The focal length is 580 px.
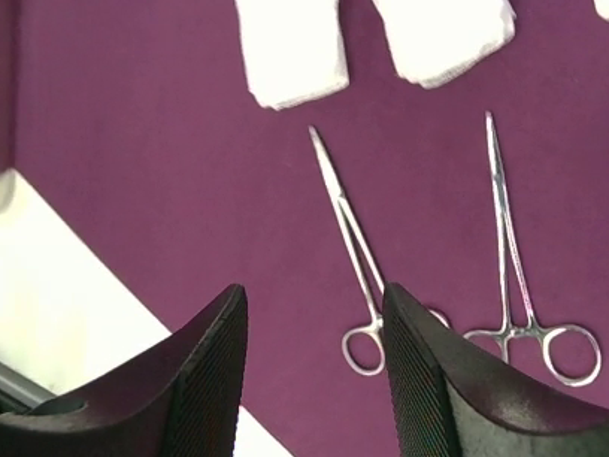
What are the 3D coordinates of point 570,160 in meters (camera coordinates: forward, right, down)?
(0.240, 0.112, -0.029)

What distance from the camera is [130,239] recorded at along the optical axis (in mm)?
344

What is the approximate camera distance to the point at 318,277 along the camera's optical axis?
0.298 m

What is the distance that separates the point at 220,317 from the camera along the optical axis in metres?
0.119

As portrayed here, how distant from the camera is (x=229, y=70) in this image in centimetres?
29.7

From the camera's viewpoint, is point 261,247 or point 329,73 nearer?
point 329,73

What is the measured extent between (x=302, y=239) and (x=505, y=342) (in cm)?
11.0

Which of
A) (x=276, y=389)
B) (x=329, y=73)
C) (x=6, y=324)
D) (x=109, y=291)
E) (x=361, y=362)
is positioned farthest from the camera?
(x=6, y=324)

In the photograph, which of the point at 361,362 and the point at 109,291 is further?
the point at 109,291

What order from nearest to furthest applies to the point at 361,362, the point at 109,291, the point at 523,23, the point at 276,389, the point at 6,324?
the point at 523,23 < the point at 361,362 < the point at 276,389 < the point at 109,291 < the point at 6,324

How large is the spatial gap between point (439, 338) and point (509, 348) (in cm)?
17.7

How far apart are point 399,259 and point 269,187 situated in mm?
76

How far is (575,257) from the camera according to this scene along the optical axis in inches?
9.68

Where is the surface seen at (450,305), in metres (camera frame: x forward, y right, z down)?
(0.273, 0.069, 0.036)

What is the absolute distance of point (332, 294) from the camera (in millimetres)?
297

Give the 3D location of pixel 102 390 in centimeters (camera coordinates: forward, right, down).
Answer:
(8.3, -2.9, 2.3)

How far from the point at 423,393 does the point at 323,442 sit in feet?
0.792

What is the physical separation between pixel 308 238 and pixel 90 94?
15.6 centimetres

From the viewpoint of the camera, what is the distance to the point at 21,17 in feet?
1.137

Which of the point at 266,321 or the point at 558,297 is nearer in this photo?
the point at 558,297

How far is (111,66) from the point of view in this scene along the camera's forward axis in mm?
326

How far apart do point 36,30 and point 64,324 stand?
0.605 feet

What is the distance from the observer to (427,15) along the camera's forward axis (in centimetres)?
24.0
